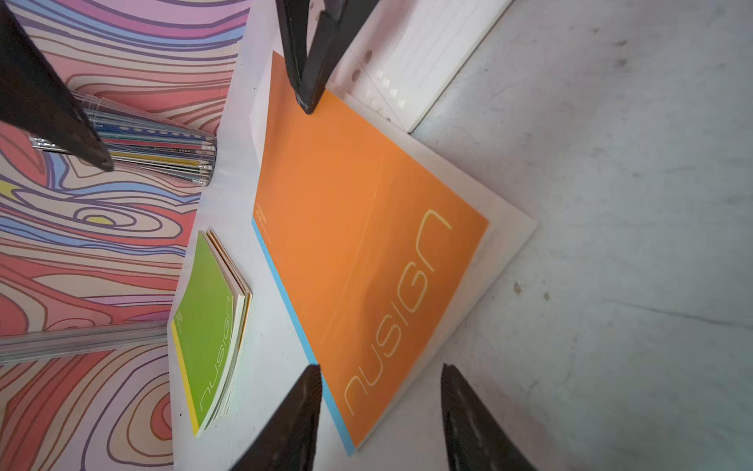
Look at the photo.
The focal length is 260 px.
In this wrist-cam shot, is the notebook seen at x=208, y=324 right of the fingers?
Nope.
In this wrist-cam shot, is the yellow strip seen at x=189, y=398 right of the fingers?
Nope.
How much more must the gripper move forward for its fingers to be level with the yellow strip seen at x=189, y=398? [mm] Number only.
126
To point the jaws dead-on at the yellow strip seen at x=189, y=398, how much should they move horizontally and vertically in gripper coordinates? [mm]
216 left, 207 down
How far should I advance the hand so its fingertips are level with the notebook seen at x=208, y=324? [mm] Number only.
168
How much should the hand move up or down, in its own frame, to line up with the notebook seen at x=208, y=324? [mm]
143 down
